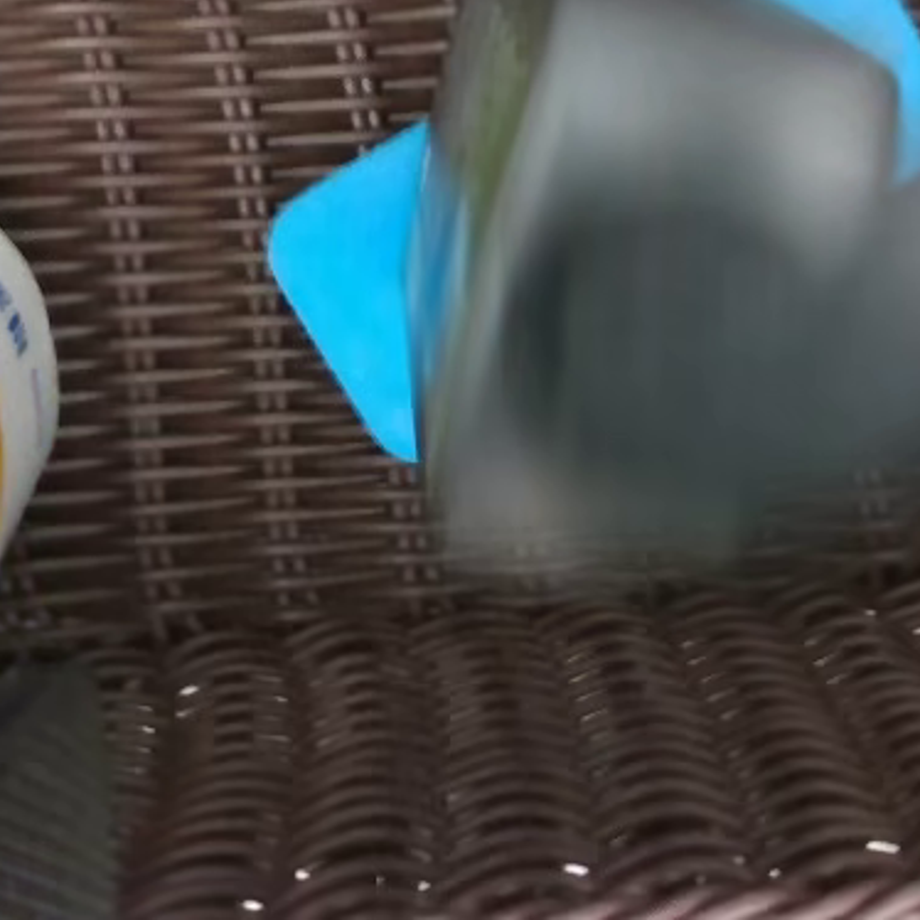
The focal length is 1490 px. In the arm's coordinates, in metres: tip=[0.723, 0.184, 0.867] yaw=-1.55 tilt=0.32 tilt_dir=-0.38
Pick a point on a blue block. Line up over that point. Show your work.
Blue block: at (343, 296)
Going straight down, the gripper lands at: (449, 405)
Offset right in the picture ~ -0.020 m
Offset up in the picture ~ 0.022 m
Picture right, in the arm's axes = (cos(yaw), sin(yaw)) = (cos(-1.55), sin(-1.55)) = (0.021, -1.000)
Picture up, in the arm's axes = (-sin(yaw), cos(yaw)) = (1.000, 0.021)
Move = offset right * picture right + offset up * picture up = -0.020 * (0.021, -1.000) + 0.022 * (1.000, 0.021) = (0.022, 0.020) m
New position = tip + move = (0.723, 0.184) + (0.022, 0.020) = (0.745, 0.204) m
Distance to move = sqrt(0.022**2 + 0.020**2) = 0.030 m
Lined up to begin with (within 0.02 m)? 0.030 >= 0.02, so no
